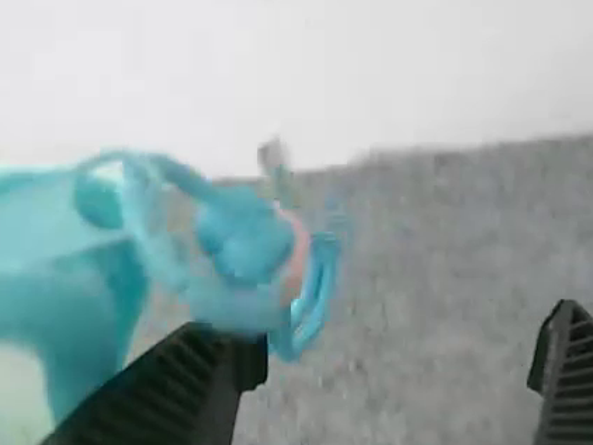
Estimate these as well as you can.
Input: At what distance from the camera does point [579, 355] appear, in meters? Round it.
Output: 0.10 m.
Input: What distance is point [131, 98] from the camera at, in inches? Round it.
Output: 21 in.
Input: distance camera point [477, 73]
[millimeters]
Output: 436 mm.
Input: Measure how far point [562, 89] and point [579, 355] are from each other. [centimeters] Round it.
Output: 37 cm.
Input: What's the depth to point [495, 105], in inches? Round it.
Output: 18 in.
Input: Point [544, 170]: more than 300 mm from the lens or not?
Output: Yes.
